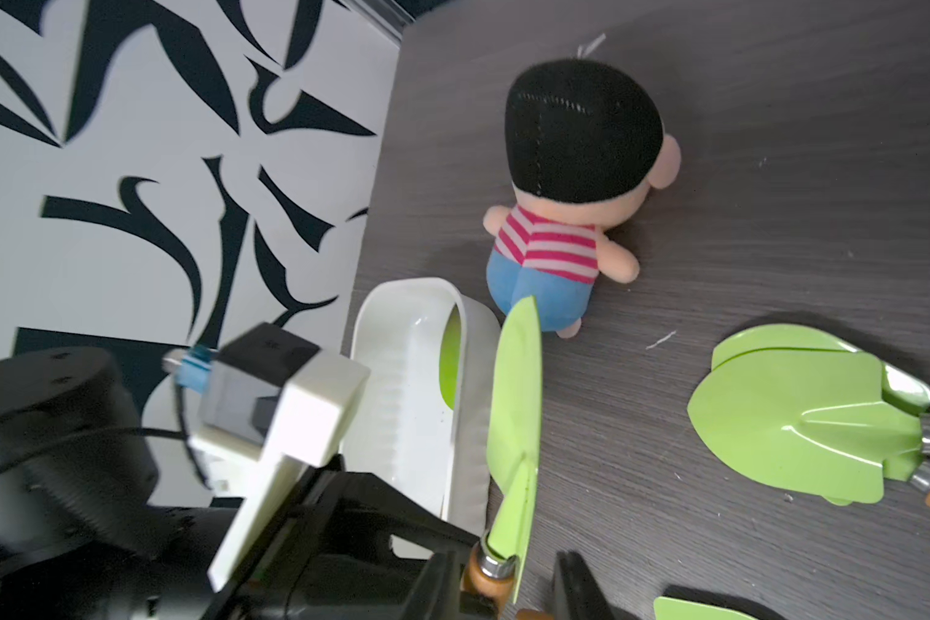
Work out how far the shovel at [815, 417] is from the camera's viewpoint. Measure in cm. -> 22.1 cm.
Does aligning the hand with the shovel at [815, 417] involve moving right? Reply YES or NO. -> YES.
